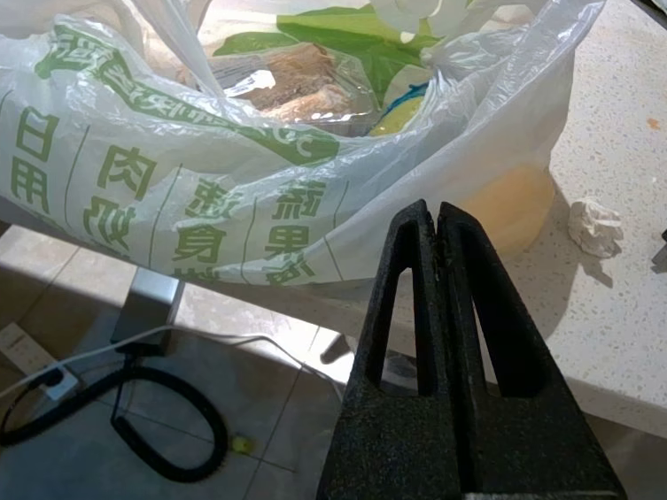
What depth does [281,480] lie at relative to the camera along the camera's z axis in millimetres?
1087

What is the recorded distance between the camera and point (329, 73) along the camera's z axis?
46.1cm

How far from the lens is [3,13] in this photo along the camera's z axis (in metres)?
0.340

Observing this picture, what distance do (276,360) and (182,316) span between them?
0.247 m

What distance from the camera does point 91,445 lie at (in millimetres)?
1143

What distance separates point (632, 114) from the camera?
515mm

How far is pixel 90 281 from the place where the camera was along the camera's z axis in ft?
4.573

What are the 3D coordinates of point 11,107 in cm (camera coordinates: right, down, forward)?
(-16.3, -7.3, 30.4)

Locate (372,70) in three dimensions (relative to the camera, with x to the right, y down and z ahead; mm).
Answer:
(32, -146, 459)

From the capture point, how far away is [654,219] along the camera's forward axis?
431 mm

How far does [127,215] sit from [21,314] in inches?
46.98

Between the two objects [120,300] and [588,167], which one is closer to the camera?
[588,167]

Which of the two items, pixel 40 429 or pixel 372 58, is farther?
pixel 40 429

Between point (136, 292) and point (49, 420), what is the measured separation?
1.059 ft

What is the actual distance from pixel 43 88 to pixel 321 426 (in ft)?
3.133

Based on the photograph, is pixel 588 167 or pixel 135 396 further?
pixel 135 396

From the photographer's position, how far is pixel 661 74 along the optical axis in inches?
22.02

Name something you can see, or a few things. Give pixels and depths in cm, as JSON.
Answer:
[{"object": "bag", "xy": [214, 124], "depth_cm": 32.9}]
